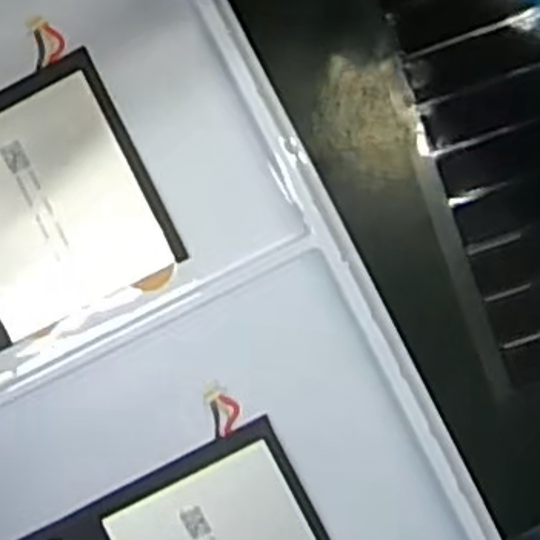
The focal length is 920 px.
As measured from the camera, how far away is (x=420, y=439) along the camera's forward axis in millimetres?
354

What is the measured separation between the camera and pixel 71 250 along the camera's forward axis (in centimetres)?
35.4

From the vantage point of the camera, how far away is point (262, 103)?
354 mm

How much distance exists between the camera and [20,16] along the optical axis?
34.9 centimetres

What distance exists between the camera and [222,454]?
1.178 feet

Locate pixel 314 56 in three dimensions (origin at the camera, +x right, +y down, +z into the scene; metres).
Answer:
(0.020, -0.097, 0.420)

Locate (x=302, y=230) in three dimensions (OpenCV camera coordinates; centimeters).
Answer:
(1.2, -1.5, 35.3)

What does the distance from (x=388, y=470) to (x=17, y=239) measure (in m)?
0.170

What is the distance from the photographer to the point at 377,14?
0.414 m

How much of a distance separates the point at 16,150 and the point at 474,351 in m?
0.216

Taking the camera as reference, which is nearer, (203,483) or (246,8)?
(203,483)

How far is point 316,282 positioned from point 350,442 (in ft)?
0.208

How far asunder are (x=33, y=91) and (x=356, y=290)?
0.147 m

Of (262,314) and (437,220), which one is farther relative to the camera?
(437,220)

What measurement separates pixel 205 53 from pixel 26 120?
7.5cm

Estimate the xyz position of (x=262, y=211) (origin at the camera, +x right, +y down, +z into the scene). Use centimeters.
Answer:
(-0.3, -2.2, 35.5)

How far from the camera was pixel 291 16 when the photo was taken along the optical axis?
0.419 meters

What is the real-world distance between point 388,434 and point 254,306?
0.070 m

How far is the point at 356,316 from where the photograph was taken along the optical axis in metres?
0.353

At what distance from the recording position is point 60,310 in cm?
35.6
